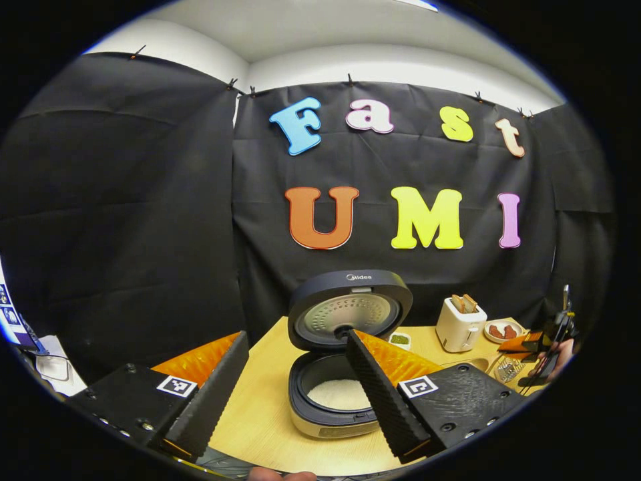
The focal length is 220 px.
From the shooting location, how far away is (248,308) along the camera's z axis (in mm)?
950

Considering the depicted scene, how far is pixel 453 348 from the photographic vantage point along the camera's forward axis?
0.50m

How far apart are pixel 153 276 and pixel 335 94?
3.863ft

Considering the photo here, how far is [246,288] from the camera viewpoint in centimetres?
94.0

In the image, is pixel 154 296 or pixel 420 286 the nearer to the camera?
pixel 154 296

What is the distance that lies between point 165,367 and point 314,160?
35.92 inches

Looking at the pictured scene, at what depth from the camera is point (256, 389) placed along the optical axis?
0.40 meters

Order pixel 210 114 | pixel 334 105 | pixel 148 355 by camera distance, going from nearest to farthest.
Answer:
1. pixel 148 355
2. pixel 210 114
3. pixel 334 105

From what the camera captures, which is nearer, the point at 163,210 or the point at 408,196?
the point at 163,210

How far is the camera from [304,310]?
29.8 cm

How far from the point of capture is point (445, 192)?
0.78m

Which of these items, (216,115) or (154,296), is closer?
(154,296)

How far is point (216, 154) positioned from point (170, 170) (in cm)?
23.0

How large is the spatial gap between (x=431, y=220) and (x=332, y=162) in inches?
19.54

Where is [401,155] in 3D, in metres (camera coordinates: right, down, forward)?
(0.351, -0.409, 0.796)

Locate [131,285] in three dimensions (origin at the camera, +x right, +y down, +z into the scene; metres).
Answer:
(-0.652, 0.178, 0.505)

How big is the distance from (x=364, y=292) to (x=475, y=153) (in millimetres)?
957

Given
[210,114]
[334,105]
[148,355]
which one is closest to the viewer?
[148,355]

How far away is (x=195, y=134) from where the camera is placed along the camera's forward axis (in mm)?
660

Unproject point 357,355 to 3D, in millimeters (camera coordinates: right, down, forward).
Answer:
(26, 85, 120)

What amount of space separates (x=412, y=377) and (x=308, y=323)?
0.29 metres

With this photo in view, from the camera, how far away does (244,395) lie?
368mm

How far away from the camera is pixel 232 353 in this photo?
0.342 feet
